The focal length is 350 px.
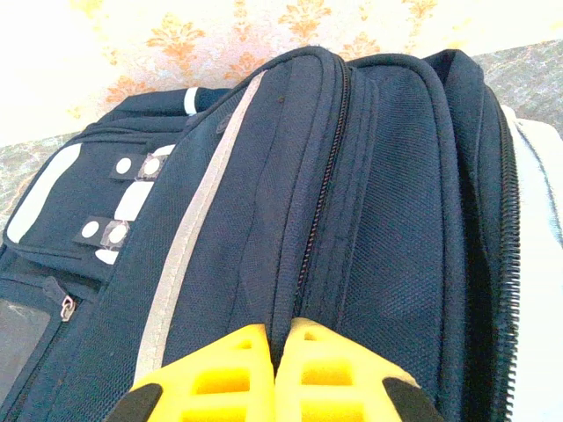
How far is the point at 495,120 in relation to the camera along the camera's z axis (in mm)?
119

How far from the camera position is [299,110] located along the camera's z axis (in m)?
0.12

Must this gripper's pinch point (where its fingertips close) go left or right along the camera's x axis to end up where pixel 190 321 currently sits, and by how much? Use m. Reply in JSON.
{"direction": "left", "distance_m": 0.032}

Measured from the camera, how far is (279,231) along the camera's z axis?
98 mm

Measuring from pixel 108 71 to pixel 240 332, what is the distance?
39.4cm

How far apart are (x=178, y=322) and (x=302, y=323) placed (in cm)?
5.8

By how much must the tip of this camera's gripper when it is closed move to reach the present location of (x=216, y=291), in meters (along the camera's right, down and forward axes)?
(-0.023, -0.006, 0.029)

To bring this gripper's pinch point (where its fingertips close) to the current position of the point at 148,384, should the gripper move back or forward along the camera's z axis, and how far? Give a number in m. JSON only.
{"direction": "back", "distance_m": 0.031}

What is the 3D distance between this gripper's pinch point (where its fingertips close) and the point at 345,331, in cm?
1.9

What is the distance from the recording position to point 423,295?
9.4cm

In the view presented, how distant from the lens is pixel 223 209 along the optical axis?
0.14m

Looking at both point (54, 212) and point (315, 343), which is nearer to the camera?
point (315, 343)

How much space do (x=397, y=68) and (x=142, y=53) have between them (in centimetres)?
32.3

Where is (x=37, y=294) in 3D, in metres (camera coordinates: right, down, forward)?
(-0.197, 0.068, 0.281)

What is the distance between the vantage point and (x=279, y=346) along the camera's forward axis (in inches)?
3.03

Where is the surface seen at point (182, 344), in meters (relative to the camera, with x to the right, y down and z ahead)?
(-0.033, 0.046, 0.120)

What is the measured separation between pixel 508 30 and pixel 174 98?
0.45m

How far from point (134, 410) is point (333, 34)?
0.44 metres

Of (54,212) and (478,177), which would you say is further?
(54,212)

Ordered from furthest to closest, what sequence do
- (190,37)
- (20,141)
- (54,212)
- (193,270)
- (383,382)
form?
(20,141) → (190,37) → (54,212) → (193,270) → (383,382)

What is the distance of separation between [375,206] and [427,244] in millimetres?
21

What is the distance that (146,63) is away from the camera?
0.39 meters

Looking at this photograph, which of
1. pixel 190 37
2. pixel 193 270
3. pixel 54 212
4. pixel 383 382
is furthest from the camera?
pixel 190 37

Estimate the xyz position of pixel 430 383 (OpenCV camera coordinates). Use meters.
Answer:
(0.038, 0.042, 0.084)

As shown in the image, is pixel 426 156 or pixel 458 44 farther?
pixel 458 44

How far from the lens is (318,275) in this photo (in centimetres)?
10.0

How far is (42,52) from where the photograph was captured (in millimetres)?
345
